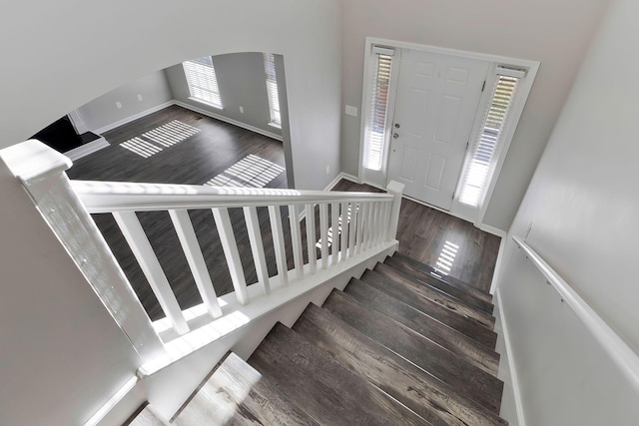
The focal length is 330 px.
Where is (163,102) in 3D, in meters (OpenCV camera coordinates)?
(-3.28, -2.32, 6.88)

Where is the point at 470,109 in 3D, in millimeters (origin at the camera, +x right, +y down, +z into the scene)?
(1661, -1141, 3605)

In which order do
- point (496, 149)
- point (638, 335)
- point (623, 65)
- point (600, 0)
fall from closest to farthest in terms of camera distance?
1. point (638, 335)
2. point (623, 65)
3. point (600, 0)
4. point (496, 149)

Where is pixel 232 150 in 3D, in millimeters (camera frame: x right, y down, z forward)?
(-1516, -1091, 5695)

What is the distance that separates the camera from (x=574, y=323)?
50.7 inches

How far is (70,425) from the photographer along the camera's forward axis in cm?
78

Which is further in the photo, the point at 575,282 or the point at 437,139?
the point at 437,139

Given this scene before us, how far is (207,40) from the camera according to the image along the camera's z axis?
7.25 ft

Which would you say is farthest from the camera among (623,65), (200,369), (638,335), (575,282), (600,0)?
(600,0)

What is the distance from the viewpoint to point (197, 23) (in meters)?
2.10

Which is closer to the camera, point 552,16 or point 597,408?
point 597,408

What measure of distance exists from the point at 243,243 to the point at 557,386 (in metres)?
3.23

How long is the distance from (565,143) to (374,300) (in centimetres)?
185

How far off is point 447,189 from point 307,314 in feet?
10.3

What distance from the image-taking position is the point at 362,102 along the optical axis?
4207 mm

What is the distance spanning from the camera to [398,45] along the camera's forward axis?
3.59 metres

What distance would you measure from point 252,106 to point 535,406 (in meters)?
5.68

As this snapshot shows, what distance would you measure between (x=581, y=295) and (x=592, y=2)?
254cm

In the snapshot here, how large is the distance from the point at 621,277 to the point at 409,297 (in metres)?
1.64

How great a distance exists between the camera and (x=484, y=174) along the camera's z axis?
3920mm

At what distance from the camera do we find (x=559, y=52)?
2859 millimetres

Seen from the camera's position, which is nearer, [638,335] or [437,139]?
[638,335]

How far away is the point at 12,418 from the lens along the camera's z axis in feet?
2.15
